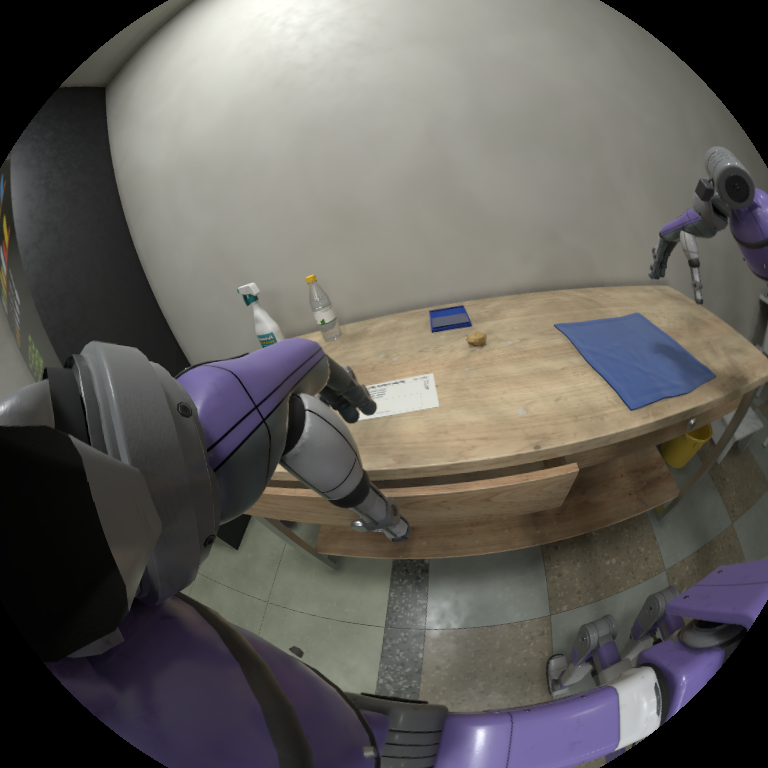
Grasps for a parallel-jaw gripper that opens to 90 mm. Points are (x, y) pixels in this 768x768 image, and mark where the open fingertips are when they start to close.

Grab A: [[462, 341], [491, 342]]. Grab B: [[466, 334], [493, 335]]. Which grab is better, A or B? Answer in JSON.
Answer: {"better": "A", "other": "misses"}

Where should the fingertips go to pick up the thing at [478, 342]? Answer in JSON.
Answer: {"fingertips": [[464, 341], [489, 344]]}

